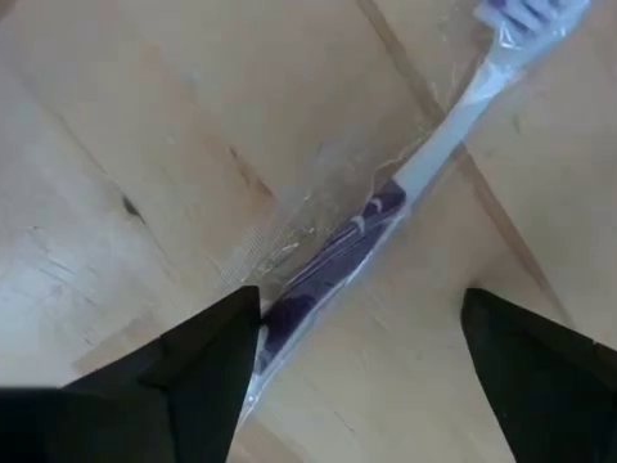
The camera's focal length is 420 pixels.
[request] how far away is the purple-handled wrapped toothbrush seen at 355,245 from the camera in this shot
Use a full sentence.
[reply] The distance from the camera to the purple-handled wrapped toothbrush seen at 355,245 is 9.4 cm.
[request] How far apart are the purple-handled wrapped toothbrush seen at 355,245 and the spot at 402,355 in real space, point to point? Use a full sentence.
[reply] From the purple-handled wrapped toothbrush seen at 355,245 to the spot at 402,355 it is 3.3 cm.
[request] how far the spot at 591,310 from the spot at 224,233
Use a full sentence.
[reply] In the real scene, the spot at 591,310 and the spot at 224,233 are separated by 8.7 cm, point to point.
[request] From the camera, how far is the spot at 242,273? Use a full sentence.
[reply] The photo places the spot at 242,273 at a depth of 10.2 cm.
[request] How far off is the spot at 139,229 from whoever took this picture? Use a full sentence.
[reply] In camera coordinates, the spot at 139,229 has a depth of 10.2 cm.
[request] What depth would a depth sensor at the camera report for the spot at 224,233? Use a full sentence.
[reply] From the viewpoint of this photo, the spot at 224,233 is 9.9 cm away.
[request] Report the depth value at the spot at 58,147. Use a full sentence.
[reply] The distance from the camera to the spot at 58,147 is 9.7 cm.
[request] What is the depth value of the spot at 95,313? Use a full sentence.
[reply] The spot at 95,313 lies at roughly 11.4 cm from the camera.
